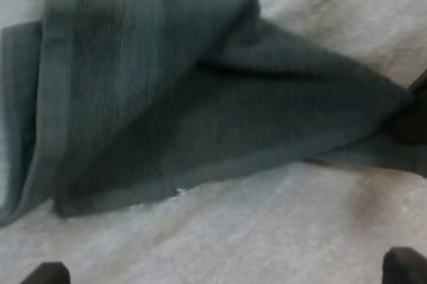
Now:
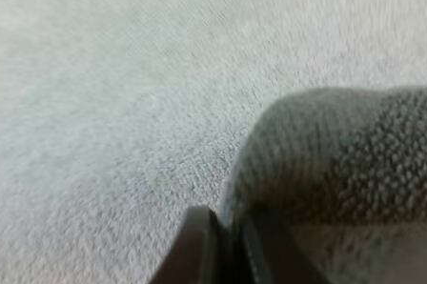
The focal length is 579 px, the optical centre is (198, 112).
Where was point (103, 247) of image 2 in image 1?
out of view
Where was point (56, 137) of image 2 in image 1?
out of view
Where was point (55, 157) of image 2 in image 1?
out of view
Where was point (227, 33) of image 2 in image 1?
out of view
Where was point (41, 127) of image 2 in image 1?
out of view
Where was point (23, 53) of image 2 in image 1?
out of view
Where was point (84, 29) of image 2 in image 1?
out of view
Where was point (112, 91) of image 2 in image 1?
out of view
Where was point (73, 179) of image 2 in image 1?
out of view
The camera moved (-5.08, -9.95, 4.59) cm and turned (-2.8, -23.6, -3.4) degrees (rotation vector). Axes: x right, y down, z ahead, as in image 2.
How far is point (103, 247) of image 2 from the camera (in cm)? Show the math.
In image 1: out of view, so can't triangulate
Depth ≈ 30.7 cm
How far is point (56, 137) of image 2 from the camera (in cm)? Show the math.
In image 1: out of view, so can't triangulate
Depth ≈ 32.5 cm
